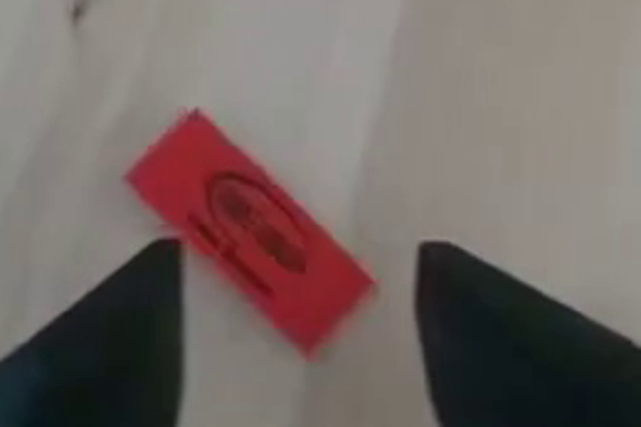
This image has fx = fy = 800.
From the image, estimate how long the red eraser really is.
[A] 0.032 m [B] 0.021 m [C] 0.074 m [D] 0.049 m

D

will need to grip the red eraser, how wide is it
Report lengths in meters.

0.019 m

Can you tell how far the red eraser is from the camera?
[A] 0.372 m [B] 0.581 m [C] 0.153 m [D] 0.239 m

C

